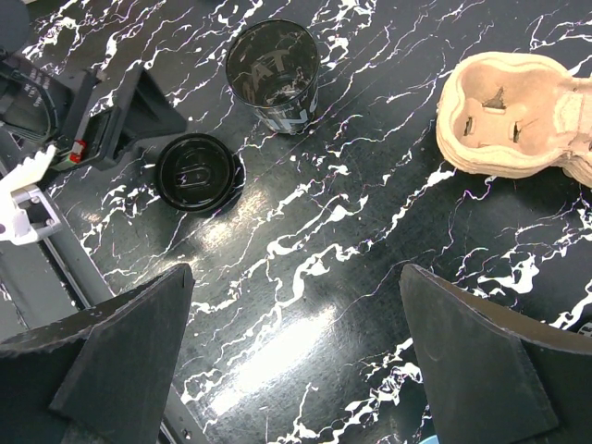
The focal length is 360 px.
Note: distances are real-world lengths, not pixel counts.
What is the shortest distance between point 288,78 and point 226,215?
0.568ft

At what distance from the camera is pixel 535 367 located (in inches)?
2.53

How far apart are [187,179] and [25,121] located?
16.1 centimetres

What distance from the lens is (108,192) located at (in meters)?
0.433

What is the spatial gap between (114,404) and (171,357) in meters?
0.037

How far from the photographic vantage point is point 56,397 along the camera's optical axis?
6.7 centimetres

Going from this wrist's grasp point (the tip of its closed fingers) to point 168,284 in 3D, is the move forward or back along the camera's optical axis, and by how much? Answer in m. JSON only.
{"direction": "back", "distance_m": 0.027}

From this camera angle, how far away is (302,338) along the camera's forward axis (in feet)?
1.216

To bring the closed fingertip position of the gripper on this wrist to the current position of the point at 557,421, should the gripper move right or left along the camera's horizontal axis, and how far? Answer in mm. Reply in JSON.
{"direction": "right", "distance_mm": 46}

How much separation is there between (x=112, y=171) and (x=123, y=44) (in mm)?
170

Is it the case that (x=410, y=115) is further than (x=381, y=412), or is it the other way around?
(x=410, y=115)

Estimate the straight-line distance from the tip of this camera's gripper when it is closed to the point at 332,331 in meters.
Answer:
0.238

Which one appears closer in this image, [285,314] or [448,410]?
[448,410]

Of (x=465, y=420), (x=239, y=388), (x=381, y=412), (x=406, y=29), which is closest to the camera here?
(x=465, y=420)

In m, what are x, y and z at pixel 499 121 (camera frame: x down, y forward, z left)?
(-0.101, 0.347, -0.193)

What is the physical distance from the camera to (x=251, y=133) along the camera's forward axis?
415mm

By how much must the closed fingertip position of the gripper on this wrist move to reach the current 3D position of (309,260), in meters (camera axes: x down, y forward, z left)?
(0.017, 0.233, -0.012)

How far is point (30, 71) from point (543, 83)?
0.423 m

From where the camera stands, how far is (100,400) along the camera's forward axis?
0.081m

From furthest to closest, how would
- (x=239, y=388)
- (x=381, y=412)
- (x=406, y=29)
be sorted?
(x=406, y=29), (x=239, y=388), (x=381, y=412)

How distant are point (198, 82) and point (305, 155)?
0.165m

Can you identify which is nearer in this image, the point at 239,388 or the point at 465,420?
the point at 465,420

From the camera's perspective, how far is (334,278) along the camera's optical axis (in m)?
0.375

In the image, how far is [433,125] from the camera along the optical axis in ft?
1.259

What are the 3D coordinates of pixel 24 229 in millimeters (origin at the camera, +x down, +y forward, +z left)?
(3, 265, 204)

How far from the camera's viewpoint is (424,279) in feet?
0.403

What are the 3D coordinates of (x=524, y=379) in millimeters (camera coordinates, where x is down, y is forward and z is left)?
(29, 68, -42)
